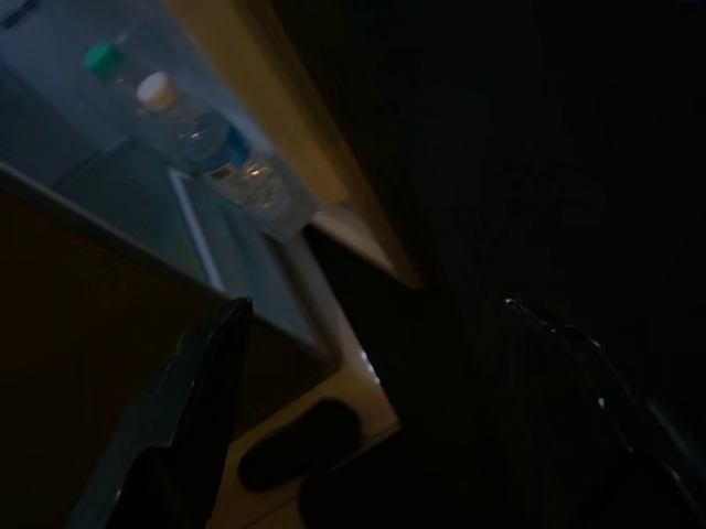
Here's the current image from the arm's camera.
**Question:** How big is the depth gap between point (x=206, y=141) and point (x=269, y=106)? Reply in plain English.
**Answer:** 69 mm more distance.

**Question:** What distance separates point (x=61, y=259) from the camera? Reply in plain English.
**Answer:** Estimated at 278 mm.

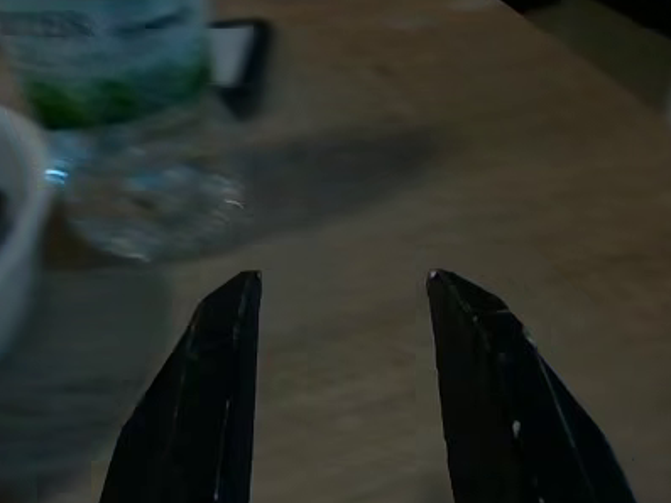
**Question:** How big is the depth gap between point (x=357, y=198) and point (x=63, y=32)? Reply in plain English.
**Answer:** 70 mm more distance.

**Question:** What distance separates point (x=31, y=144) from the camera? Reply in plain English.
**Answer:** Estimated at 195 mm.

